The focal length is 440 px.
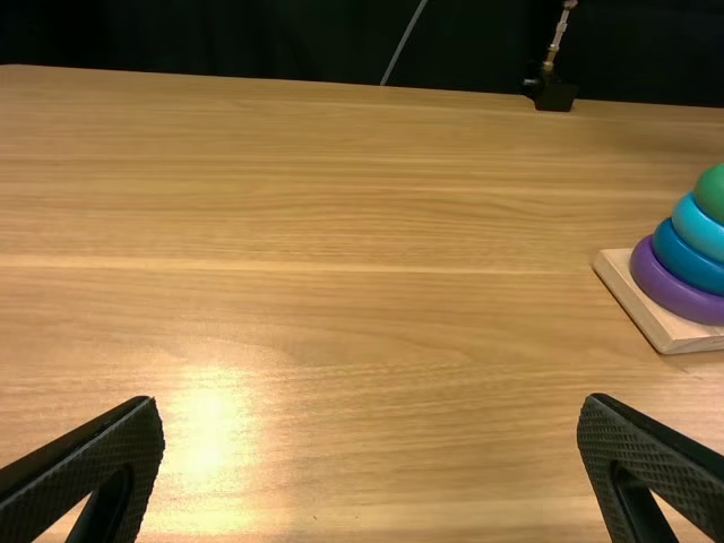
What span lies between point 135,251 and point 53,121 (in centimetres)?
24.1

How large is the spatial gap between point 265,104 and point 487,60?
0.982 ft

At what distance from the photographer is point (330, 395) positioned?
23.8 cm

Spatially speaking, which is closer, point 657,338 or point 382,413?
point 382,413

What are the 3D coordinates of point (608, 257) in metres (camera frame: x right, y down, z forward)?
(0.174, -0.009, 0.316)

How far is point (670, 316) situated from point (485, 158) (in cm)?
23.6

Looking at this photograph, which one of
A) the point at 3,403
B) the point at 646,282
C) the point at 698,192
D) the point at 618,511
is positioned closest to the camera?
the point at 618,511

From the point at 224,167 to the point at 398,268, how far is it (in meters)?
0.20

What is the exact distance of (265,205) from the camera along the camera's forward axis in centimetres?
36.2

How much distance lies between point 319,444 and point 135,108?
431 millimetres

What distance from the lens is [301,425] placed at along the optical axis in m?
0.22

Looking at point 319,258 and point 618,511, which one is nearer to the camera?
point 618,511

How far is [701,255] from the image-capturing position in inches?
10.05

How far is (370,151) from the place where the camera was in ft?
1.46

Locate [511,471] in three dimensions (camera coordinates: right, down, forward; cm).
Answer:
(7.1, 9.9, 21.5)

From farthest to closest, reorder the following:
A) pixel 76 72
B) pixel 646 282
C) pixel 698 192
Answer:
pixel 76 72, pixel 646 282, pixel 698 192

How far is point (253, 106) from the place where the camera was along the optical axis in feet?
1.64

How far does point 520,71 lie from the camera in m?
0.59

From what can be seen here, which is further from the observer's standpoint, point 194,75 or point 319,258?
point 194,75

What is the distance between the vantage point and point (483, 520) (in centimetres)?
19.7

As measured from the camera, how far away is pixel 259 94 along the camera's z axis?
527mm

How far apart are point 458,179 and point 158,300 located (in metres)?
0.28

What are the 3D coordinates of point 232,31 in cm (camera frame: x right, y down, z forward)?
(-16.6, -29.7, 54.7)
